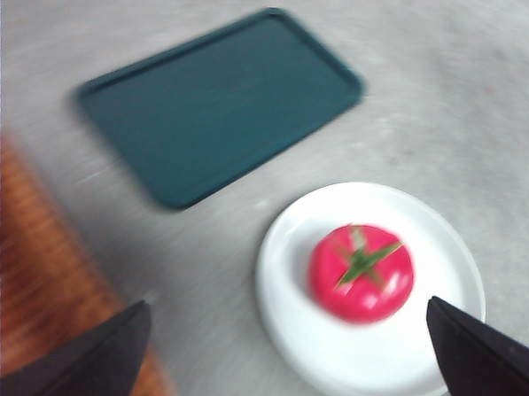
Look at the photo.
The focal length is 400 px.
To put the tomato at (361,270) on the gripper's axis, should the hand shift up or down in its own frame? down
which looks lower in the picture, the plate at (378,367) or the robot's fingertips the plate at (378,367)
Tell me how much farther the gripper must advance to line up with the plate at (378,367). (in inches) about 5.8 in
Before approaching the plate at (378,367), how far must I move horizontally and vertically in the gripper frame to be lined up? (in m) 0.068 m right, then 0.151 m down
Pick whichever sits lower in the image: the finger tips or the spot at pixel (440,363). the spot at pixel (440,363)
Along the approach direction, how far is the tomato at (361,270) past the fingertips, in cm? about 15.1 cm
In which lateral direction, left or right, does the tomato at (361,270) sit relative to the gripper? right
